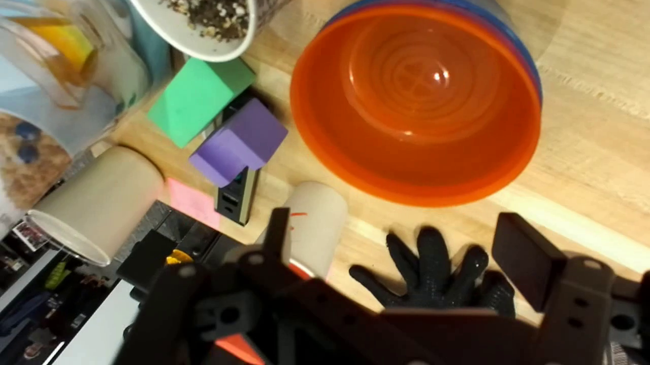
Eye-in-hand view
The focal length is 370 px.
Looking through the camera, the glove at [431, 281] is about 36.9 centimeters away.
The green block at [195, 102] sits 27.0 centimeters from the camera.
In this image, the cup at [322, 223] is behind the orange bowl at [407, 168] by roughly 8.7 centimeters.
The estimated depth of the purple block at [238, 145] from the camera is 26.9 centimeters.
